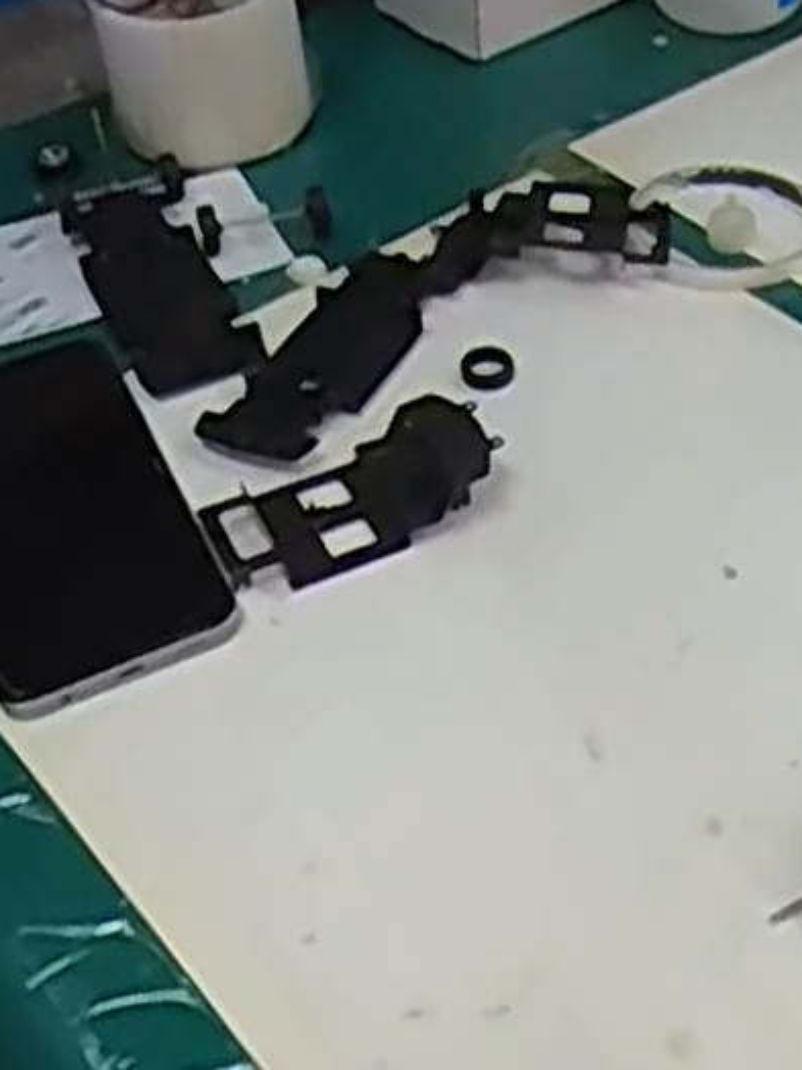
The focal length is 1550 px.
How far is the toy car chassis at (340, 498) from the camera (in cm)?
52.3
